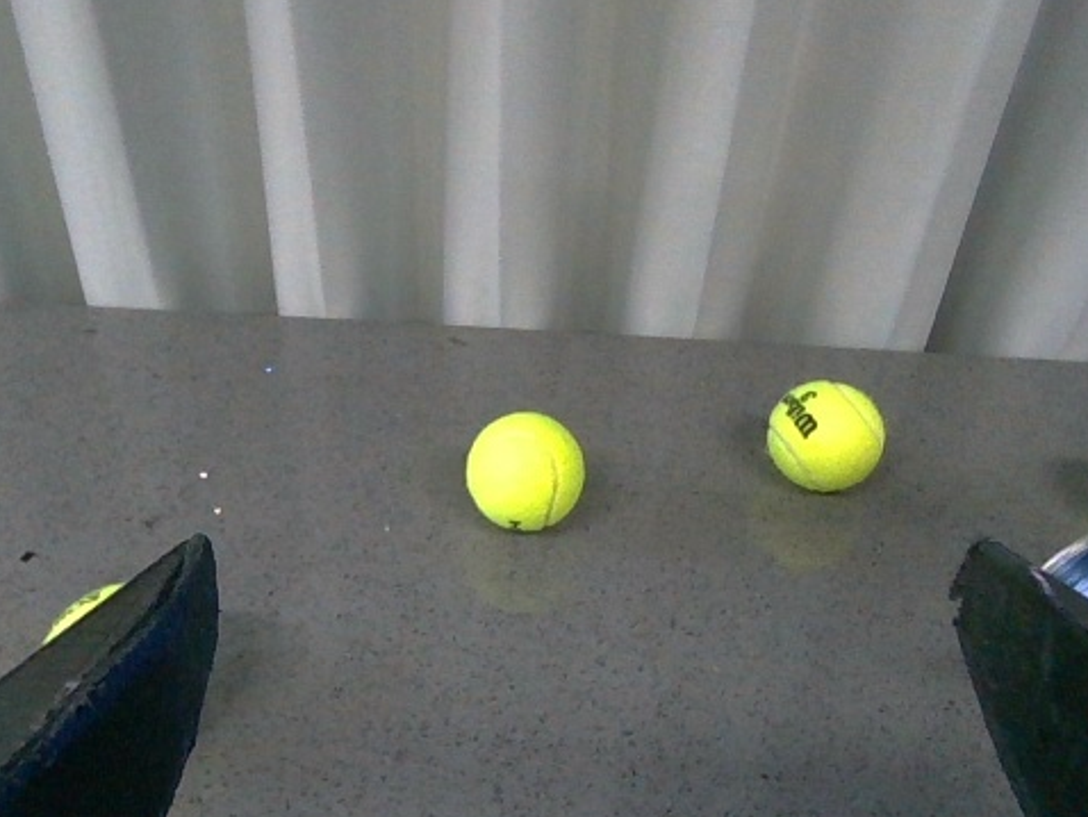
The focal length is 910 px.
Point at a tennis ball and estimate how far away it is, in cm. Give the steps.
Position in the image: (526, 463)
Opposite edges: (525, 413), (525, 531)
Size in the image = 531 − 413 = 118 px
True size ≈ 6.6 cm
Depth = focal length × true size ÷ size in the image = 910 × 6.6 ÷ 118 = 50.9 cm
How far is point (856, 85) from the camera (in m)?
0.65
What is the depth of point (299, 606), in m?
0.47
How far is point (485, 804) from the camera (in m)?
0.38
